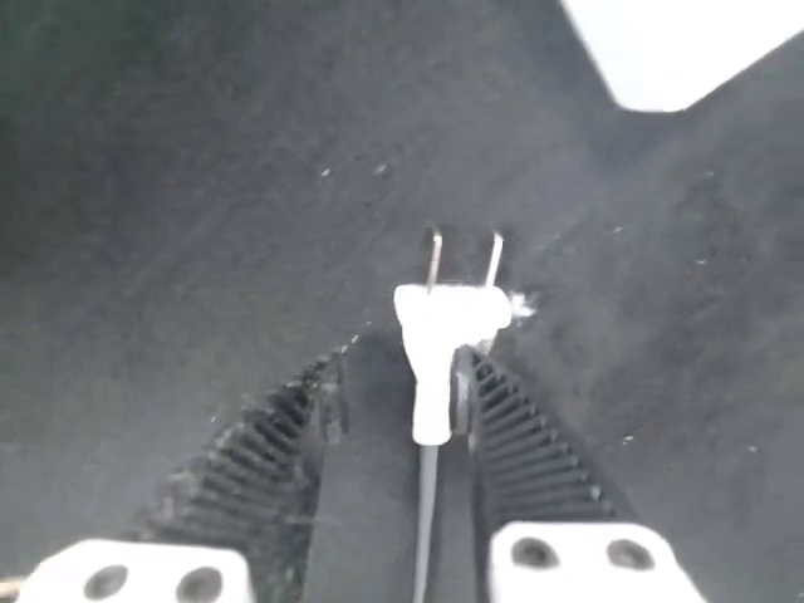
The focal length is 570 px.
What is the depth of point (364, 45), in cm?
10.1
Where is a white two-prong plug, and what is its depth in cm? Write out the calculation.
Pixel: (442, 317)
Edge pixels: (403, 343), (496, 330)
Size in the image = sqrt((496 - 403)**2 + (343 - 330)**2) = 94 px
Physical size ~ 2.0 cm
Distance from the camera = focal length * physical size / size in the image = 570 * 2.0 / 94 = 12.1 cm
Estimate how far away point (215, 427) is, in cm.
13.0
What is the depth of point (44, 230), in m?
0.113
